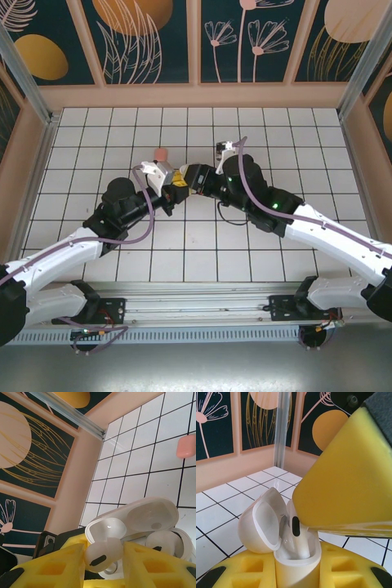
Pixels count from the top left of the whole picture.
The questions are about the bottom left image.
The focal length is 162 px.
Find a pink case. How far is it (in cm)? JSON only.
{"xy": [187, 446], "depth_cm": 38.6}
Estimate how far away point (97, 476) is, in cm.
69.6
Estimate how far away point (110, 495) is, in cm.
58.5
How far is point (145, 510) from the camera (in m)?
0.09
